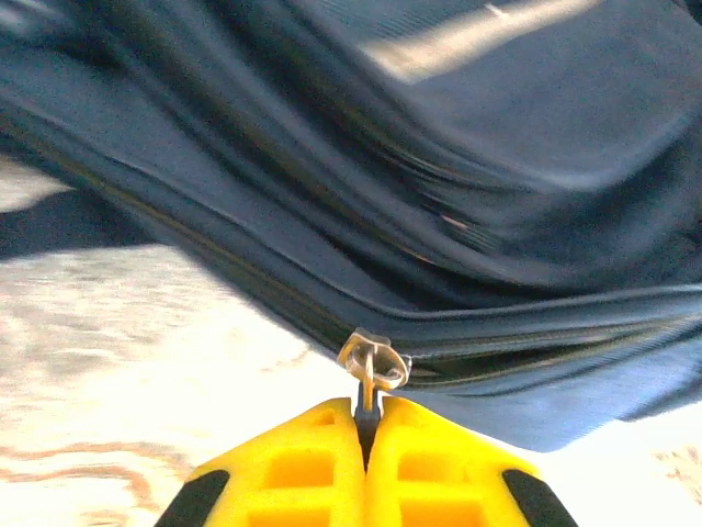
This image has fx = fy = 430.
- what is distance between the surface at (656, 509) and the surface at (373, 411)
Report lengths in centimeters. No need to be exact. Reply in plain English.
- Roughly 29cm in a straight line.
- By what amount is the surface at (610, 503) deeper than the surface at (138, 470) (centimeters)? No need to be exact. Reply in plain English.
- 10cm, approximately.
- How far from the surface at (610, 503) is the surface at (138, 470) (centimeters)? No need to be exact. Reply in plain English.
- About 26cm apart.
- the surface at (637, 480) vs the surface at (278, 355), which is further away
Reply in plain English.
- That would be the surface at (637, 480).
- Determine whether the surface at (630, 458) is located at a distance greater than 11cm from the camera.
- Yes
